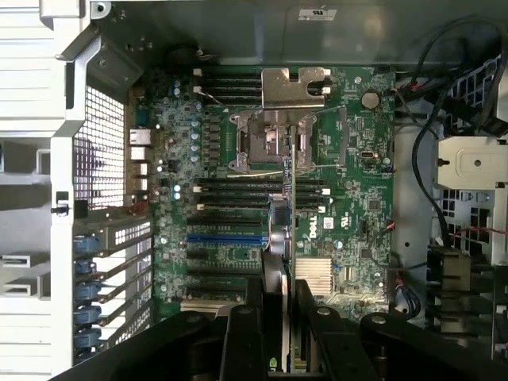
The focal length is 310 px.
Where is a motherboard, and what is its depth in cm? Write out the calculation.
Pixel: (217, 174)
Edges: (147, 193), (392, 193)
Apparent size = 392 - 147 = 245 px
Physical size ≈ 29.0 cm
Distance = focal length * physical size / apparent size = 310 * 29.0 / 245 = 36.7 cm
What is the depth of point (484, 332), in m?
0.28
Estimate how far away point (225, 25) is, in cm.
28.2
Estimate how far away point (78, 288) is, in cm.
25.8
